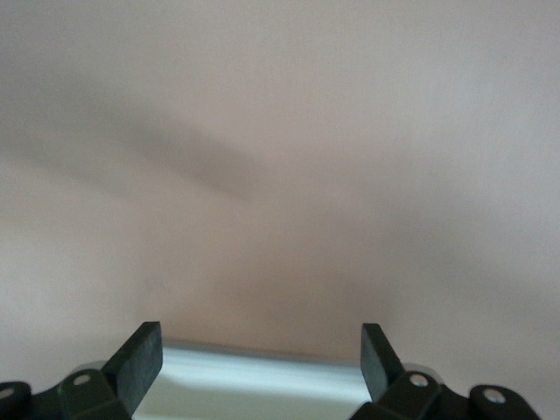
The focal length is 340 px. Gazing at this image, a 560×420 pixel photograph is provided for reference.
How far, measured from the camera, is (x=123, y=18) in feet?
0.802

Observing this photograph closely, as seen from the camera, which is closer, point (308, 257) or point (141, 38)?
point (141, 38)

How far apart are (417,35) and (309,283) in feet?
0.780

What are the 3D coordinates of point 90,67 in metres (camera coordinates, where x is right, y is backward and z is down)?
(-0.148, -0.258, -0.112)

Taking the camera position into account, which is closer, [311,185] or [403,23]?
[403,23]

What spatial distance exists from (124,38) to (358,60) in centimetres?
17.6

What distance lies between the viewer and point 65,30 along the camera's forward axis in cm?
24.7

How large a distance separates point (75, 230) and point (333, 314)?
272mm

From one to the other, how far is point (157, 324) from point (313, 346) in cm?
26.9

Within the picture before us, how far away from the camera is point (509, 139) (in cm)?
28.4

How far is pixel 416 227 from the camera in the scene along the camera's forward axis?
320 mm

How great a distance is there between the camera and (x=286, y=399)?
38.9 cm

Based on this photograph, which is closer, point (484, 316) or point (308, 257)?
point (308, 257)

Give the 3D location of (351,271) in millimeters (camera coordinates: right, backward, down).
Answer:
(69, -341, 58)

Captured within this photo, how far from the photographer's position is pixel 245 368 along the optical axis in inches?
14.95

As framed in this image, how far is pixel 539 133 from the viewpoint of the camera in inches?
11.09

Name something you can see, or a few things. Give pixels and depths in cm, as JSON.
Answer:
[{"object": "blurred white strip", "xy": [262, 385], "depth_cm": 37.9}]

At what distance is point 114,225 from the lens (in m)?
0.316
